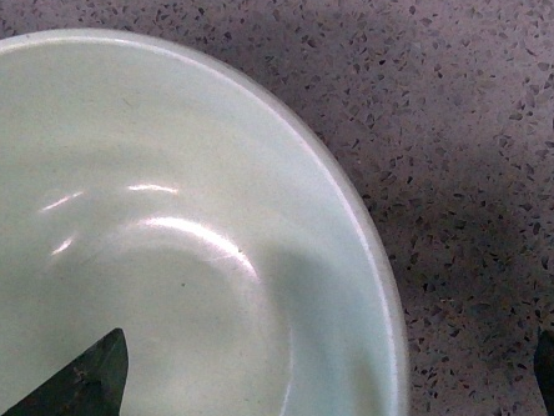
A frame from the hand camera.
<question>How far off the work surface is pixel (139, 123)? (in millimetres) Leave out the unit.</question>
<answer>35</answer>
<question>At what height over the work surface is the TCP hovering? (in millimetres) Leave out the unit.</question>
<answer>40</answer>
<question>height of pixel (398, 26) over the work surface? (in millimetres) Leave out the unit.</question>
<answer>0</answer>
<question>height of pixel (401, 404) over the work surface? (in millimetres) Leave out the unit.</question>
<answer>59</answer>
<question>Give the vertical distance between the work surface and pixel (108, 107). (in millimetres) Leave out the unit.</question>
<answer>41</answer>
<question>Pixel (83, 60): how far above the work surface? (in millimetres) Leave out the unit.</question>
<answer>55</answer>
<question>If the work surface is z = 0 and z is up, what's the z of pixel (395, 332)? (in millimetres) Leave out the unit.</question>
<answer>61</answer>
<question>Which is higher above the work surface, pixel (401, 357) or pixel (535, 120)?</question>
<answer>pixel (401, 357)</answer>
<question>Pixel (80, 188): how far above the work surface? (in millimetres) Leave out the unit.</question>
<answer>18</answer>
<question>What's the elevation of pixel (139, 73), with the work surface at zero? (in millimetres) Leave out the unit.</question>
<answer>53</answer>
